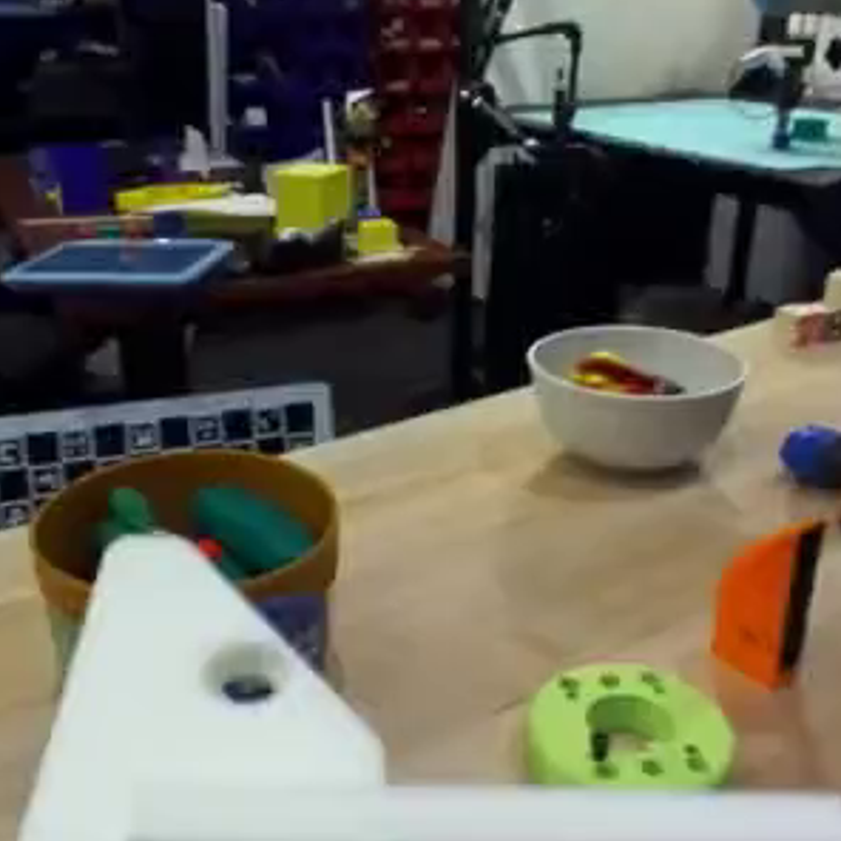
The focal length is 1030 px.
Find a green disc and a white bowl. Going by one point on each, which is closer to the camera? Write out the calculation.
Green disc: at (629, 731), depth ~ 47.1 cm
White bowl: at (629, 433), depth ~ 68.0 cm
Compare the depths: 47.1 < 68.0
Answer: green disc
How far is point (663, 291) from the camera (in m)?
3.47
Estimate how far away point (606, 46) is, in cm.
353.5
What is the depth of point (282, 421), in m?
1.72
